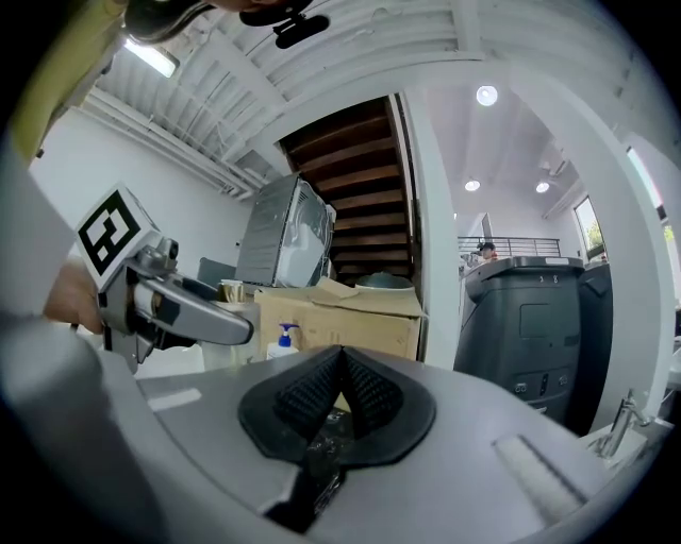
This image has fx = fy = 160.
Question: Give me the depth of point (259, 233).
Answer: Its depth is about 1064 millimetres.

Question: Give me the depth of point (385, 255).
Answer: Its depth is about 2119 millimetres.

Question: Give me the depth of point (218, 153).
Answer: Its depth is about 1716 millimetres.

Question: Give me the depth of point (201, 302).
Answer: Its depth is about 102 millimetres.

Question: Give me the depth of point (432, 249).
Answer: Its depth is about 517 millimetres.

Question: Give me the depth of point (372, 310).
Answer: Its depth is about 318 millimetres.

